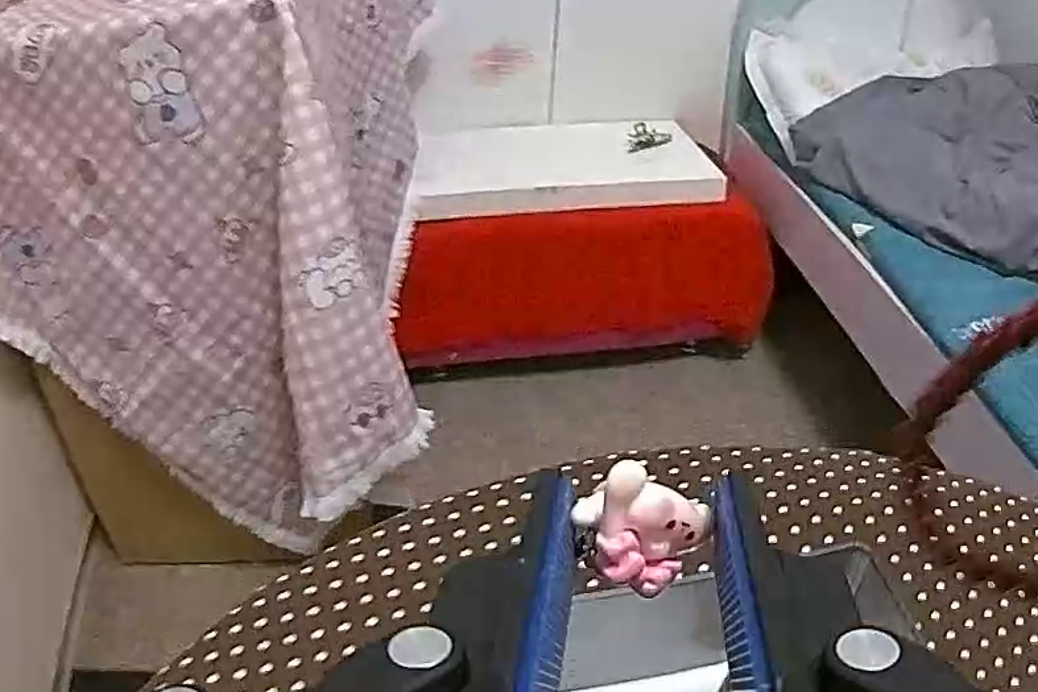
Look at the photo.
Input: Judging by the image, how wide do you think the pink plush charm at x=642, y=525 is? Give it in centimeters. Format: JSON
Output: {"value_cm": 1.7}
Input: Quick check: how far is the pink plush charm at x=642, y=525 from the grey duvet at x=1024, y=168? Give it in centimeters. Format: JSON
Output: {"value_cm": 131.5}
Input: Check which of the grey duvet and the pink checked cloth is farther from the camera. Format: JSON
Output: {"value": "grey duvet"}
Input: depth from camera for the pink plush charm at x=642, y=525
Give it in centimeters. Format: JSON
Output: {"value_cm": 11.7}
